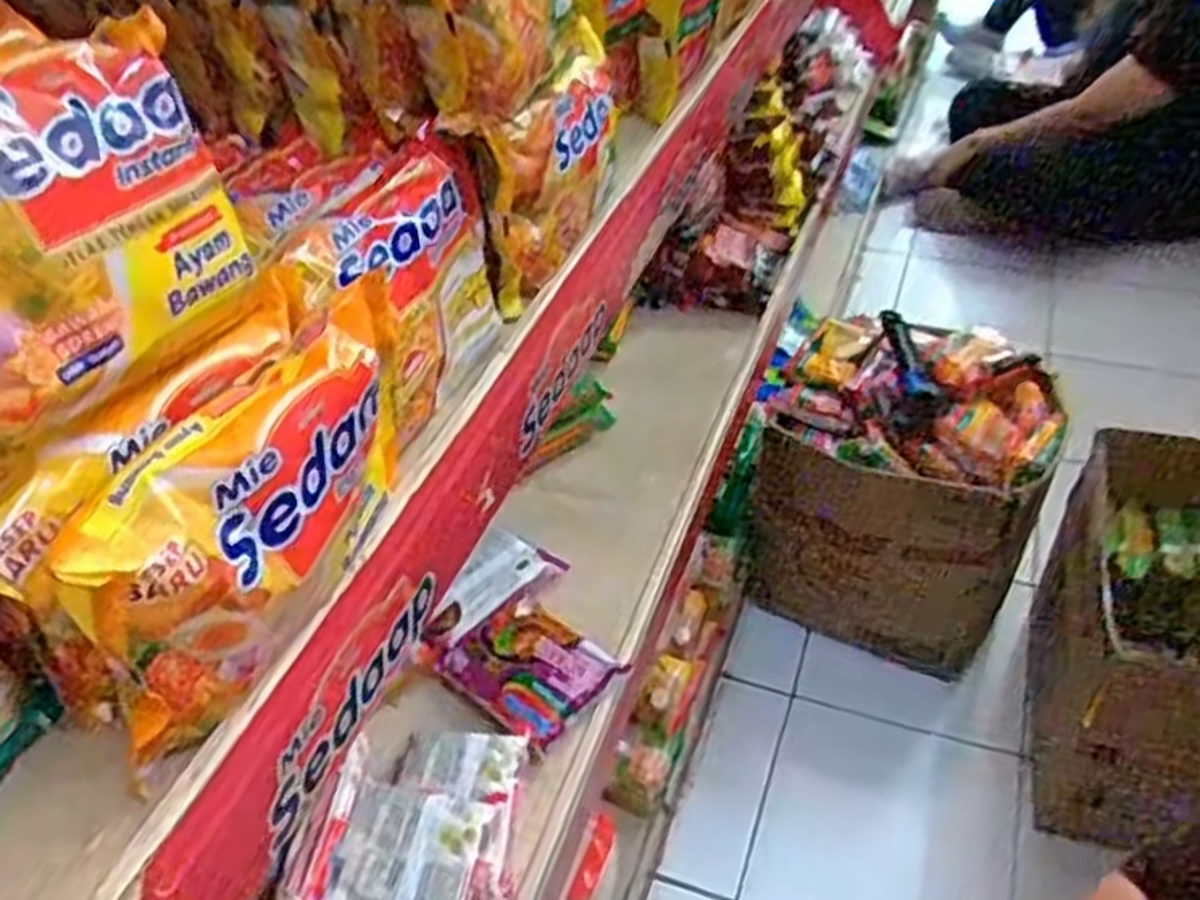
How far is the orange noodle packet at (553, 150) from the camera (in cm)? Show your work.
Edges: (578, 16), (507, 320)
Actual span: about 16.4 cm
Span in pixels = sqrt((578 - 507)^2 + (320 - 16)^2) = 312 px
Focal length: about 980 px
Distance from the camera = focal length * actual span / span in pixels = 980 * 16.4 / 312 = 51.5 cm
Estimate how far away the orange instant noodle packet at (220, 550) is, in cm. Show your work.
Edges: (71, 619), (393, 320)
Actual span: about 14.6 cm
Span in pixels = sqrt((393 - 71)^2 + (619 - 320)^2) = 439 px
Distance from the camera = focal length * actual span / span in pixels = 980 * 14.6 / 439 = 32.6 cm
